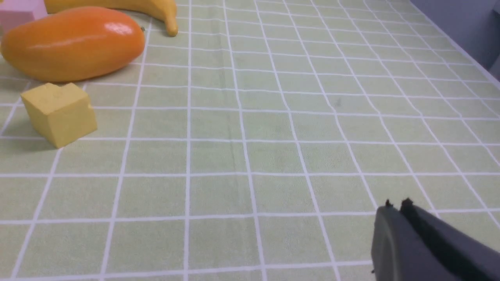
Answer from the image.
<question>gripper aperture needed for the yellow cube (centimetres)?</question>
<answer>About 5.0 cm.</answer>
